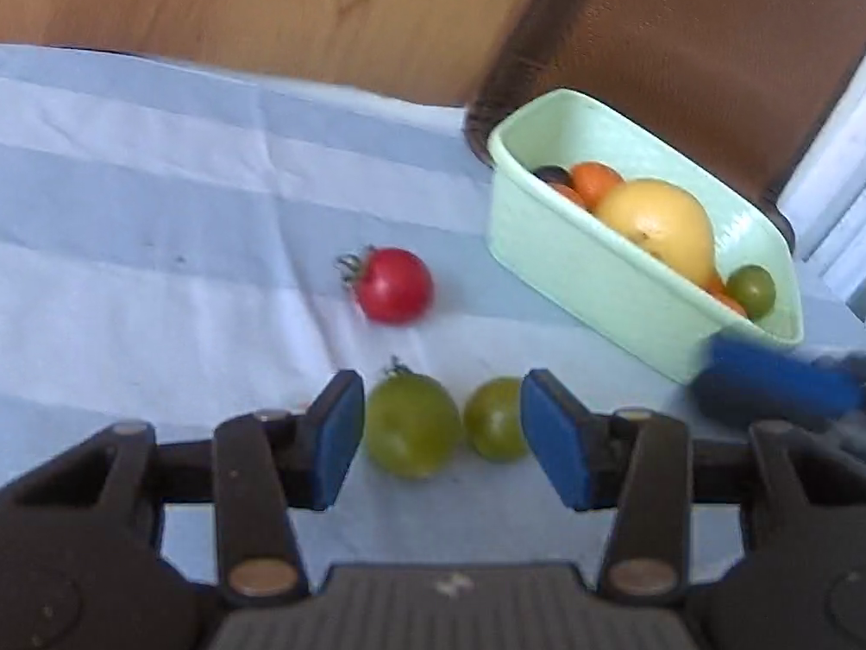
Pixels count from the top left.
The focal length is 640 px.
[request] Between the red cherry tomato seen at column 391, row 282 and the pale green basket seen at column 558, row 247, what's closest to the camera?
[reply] The red cherry tomato
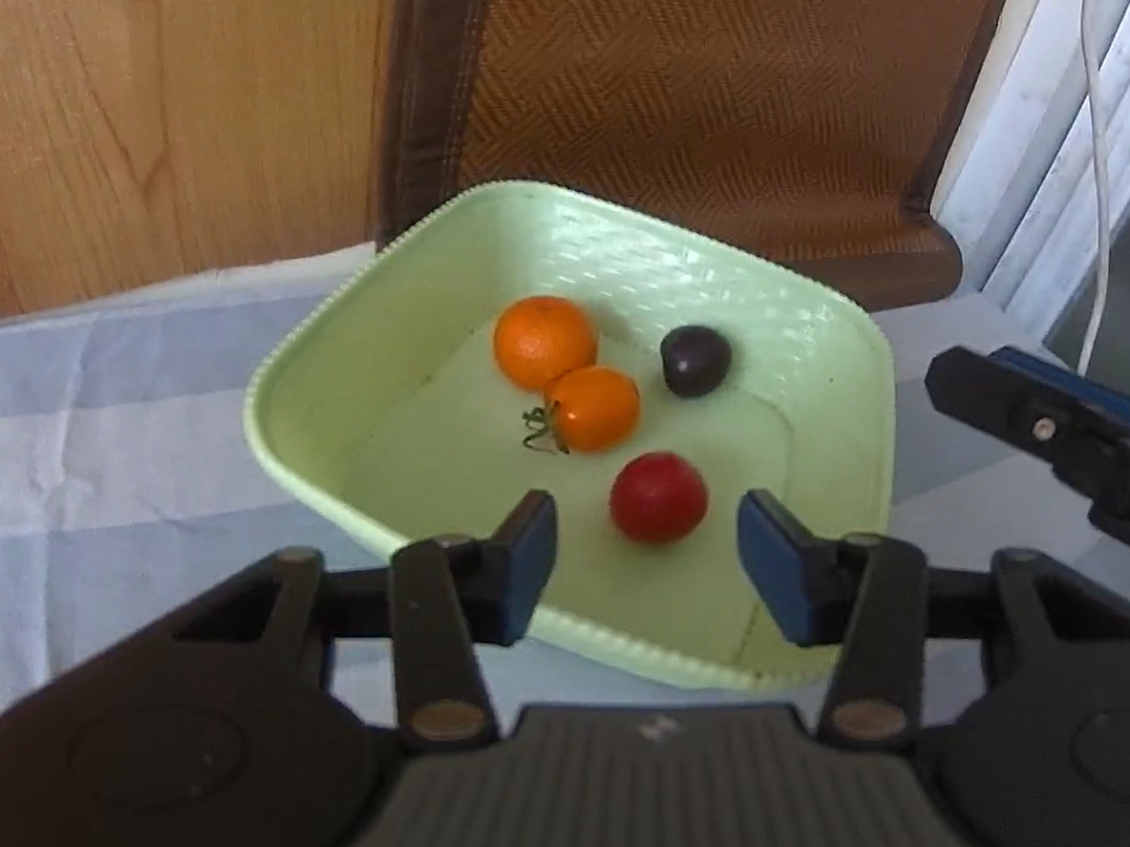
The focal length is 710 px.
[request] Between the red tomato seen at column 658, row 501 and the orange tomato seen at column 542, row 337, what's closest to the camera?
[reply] The red tomato
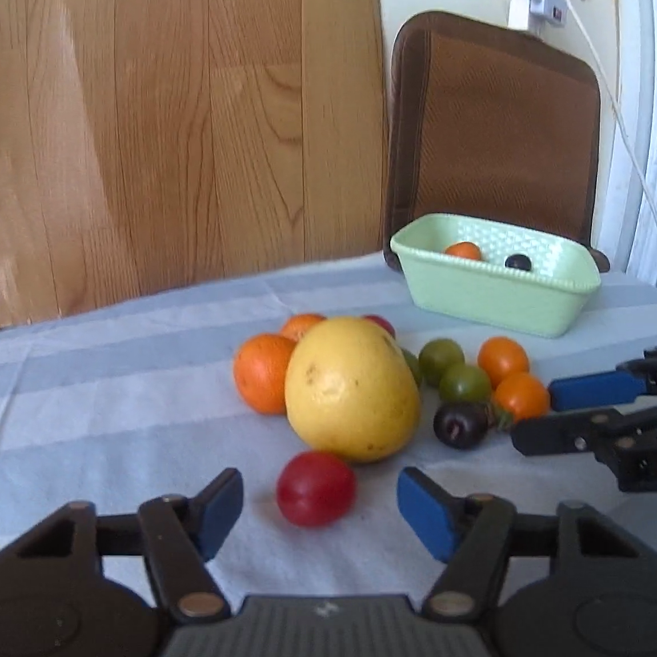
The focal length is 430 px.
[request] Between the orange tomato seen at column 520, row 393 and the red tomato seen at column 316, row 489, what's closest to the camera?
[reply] The red tomato
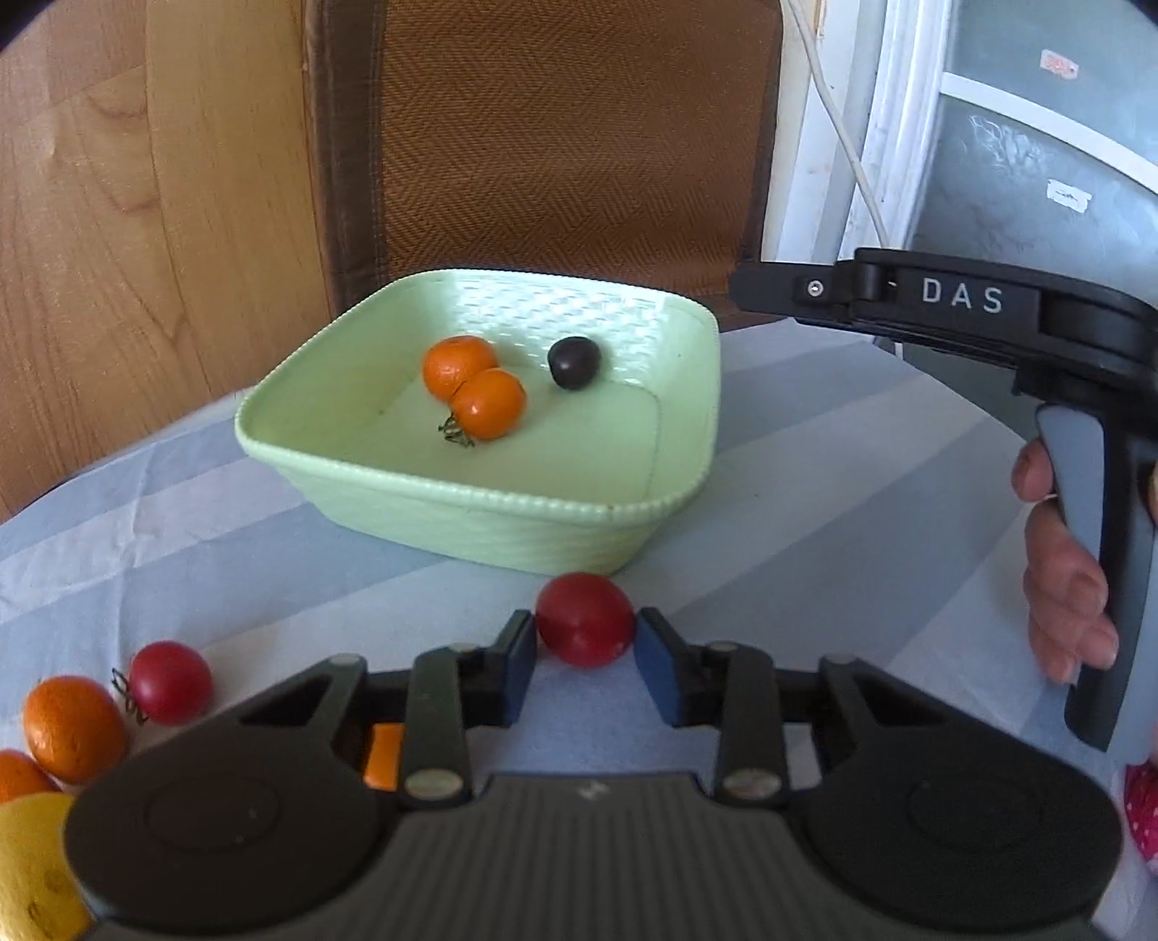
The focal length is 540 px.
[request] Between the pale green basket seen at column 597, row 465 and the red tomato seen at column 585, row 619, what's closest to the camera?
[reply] The red tomato
